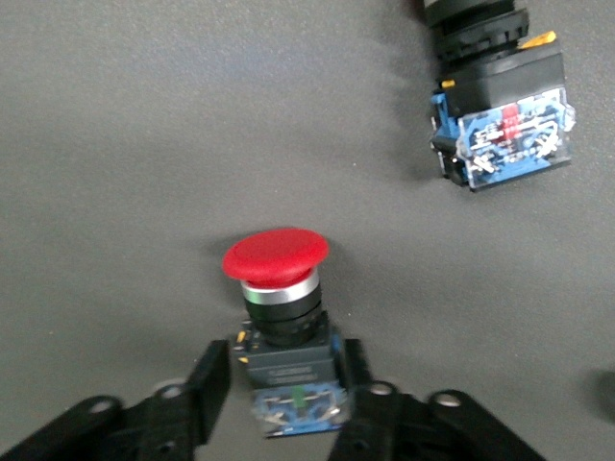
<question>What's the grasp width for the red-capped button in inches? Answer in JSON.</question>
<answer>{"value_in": 1.4}</answer>
